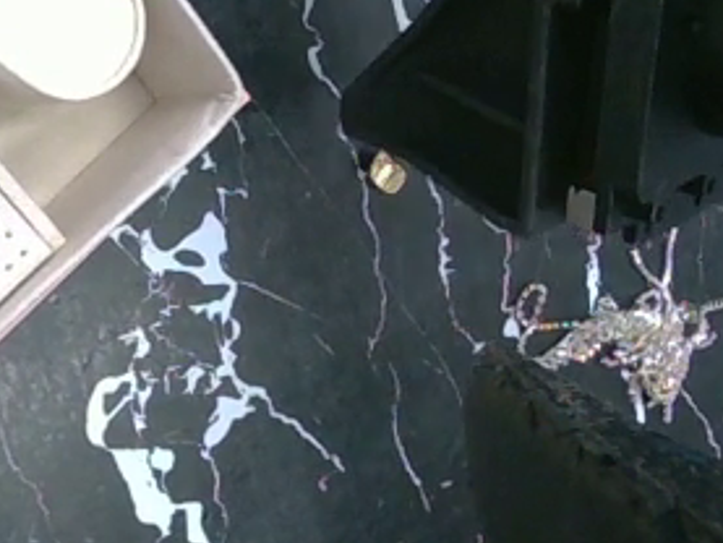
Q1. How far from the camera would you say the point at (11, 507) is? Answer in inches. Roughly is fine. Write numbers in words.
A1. twelve inches

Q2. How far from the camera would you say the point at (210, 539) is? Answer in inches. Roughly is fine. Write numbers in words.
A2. thirteen inches

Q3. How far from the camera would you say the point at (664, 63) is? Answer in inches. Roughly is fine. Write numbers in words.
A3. nine inches

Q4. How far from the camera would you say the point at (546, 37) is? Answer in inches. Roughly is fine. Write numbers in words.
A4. nine inches

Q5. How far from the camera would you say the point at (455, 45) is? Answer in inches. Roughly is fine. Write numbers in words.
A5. eleven inches

